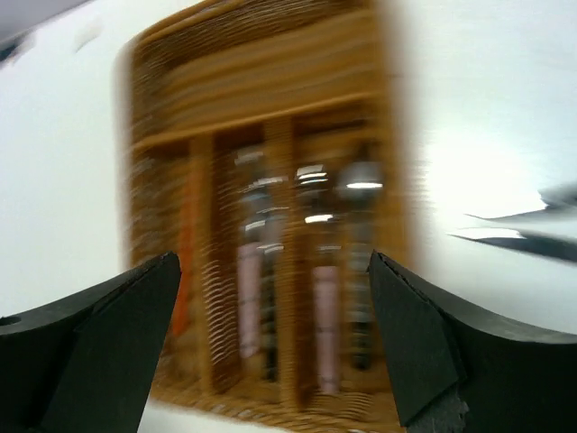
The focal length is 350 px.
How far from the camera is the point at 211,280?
355 millimetres

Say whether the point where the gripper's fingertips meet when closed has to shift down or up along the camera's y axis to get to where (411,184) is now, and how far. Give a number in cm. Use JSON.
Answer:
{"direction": "up", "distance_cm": 5.0}

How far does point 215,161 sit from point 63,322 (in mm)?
309

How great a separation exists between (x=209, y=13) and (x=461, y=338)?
0.391m

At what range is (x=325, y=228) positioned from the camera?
335mm

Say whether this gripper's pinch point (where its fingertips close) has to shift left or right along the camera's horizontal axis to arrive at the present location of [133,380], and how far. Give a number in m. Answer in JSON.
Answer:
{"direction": "left", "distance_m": 0.041}

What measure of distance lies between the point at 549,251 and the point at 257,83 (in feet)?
1.022

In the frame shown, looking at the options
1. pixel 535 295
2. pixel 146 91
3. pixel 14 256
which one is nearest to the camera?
pixel 535 295

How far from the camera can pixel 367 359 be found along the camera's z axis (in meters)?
0.314

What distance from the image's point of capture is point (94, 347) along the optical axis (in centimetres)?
8.5

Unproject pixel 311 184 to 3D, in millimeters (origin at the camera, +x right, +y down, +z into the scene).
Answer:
(22, -36, 339)

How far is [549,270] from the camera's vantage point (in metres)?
0.271

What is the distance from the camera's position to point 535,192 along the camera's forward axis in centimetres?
27.7

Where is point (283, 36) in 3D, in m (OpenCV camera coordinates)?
(-0.006, -0.194, 0.367)

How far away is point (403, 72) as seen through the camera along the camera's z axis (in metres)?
0.324

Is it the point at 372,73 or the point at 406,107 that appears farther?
the point at 406,107

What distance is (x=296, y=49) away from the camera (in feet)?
1.182

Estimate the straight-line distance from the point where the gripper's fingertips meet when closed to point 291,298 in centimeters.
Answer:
17.9

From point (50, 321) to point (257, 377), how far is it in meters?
0.316

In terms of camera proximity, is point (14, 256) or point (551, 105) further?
point (14, 256)

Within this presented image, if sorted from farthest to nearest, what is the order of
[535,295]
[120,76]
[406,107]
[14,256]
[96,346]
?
1. [14,256]
2. [120,76]
3. [406,107]
4. [535,295]
5. [96,346]

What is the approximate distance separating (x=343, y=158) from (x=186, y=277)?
22.4 cm

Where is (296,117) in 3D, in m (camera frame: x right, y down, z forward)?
(0.006, -0.092, 0.313)

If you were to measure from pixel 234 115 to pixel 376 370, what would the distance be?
294 millimetres

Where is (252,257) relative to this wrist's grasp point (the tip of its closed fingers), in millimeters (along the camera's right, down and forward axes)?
(-31, 20, 216)

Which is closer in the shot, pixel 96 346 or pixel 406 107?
pixel 96 346

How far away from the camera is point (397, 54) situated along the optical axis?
1.073 feet
